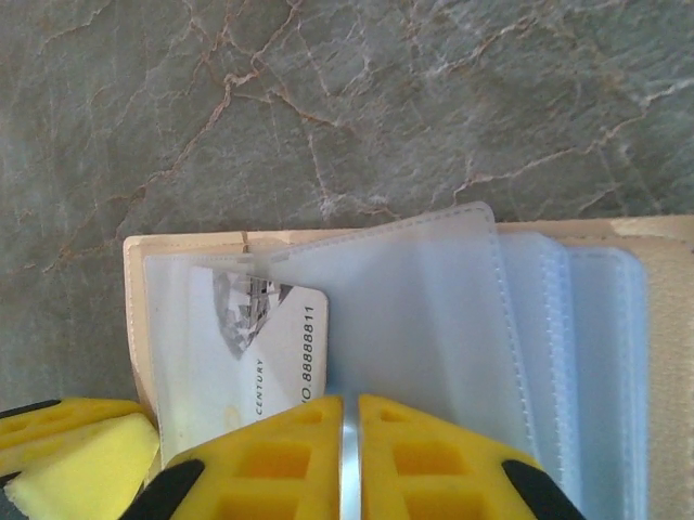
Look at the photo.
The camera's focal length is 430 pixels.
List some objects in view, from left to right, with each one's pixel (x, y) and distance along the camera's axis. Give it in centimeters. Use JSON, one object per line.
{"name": "white plastic card", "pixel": [231, 351], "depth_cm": 11.5}
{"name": "white plastic card", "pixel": [538, 272], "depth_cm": 7.3}
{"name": "white plastic card", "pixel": [609, 294], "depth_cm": 6.8}
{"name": "beige leather card holder", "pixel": [664, 245], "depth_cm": 6.7}

